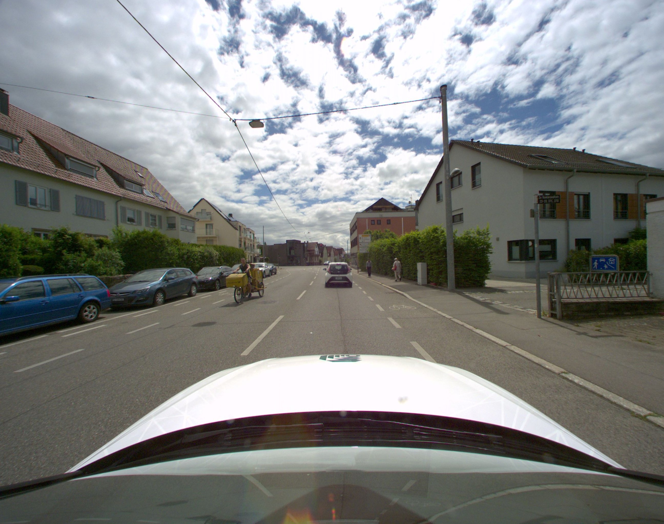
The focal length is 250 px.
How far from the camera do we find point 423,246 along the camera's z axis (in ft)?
45.7

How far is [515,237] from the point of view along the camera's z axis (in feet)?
49.6

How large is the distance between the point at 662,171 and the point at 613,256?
41.3 ft

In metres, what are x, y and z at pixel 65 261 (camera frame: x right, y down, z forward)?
(-13.54, 0.05, 12.39)

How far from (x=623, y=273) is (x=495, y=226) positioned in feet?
37.7

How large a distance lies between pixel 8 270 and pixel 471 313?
49.1ft

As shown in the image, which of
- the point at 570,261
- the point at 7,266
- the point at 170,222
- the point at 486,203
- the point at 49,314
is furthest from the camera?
the point at 170,222

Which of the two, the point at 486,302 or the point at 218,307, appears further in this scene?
the point at 218,307

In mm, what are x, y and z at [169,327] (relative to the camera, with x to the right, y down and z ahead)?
(-4163, 1651, 6197)

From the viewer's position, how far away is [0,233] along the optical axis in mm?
8402

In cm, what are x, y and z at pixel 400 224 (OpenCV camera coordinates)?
(1211, -686, 4716)

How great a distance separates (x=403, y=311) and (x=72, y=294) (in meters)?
9.33

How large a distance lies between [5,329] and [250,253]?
4617 centimetres

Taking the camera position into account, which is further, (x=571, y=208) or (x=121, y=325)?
(x=571, y=208)

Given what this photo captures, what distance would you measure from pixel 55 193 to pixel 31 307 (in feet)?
59.3

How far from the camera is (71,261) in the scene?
12143 millimetres

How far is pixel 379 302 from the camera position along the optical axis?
30.1ft

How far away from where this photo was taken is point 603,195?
15751 mm

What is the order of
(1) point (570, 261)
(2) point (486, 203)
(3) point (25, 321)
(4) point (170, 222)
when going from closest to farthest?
(3) point (25, 321)
(1) point (570, 261)
(2) point (486, 203)
(4) point (170, 222)

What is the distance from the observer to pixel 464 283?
38.5ft

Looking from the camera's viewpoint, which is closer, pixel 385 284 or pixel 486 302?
pixel 486 302

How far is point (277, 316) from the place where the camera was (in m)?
7.12

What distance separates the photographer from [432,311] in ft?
24.4
